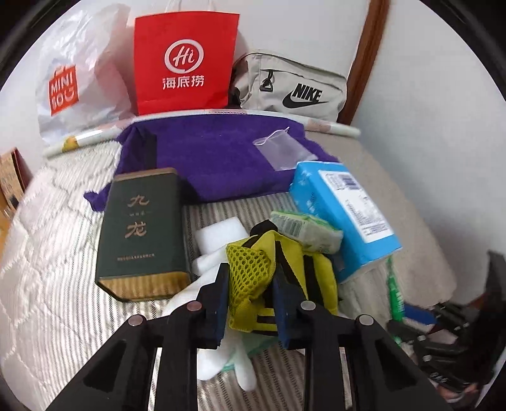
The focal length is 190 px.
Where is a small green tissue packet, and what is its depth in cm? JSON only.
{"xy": [304, 224], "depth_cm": 16.2}
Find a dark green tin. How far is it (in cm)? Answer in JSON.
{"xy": [142, 234], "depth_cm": 13.6}
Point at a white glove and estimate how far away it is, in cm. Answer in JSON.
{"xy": [244, 371], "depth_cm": 12.0}
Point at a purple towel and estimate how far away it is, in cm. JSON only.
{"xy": [206, 152], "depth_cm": 31.4}
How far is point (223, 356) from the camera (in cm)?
11.6
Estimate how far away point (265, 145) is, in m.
0.342
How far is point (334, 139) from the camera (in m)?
0.478
